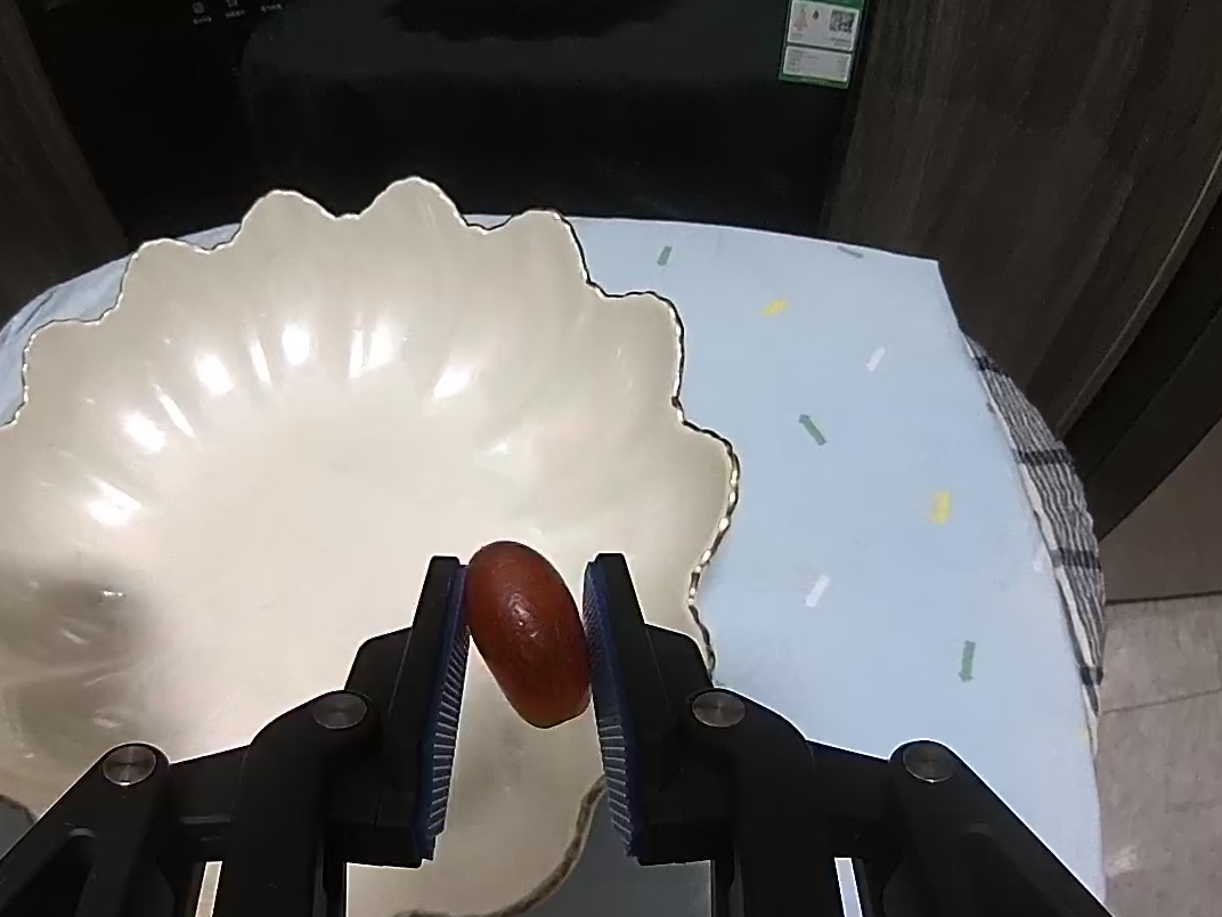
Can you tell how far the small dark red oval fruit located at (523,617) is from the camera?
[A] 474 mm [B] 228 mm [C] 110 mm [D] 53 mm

C

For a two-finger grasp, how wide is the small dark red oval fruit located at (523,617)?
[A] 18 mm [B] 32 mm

A

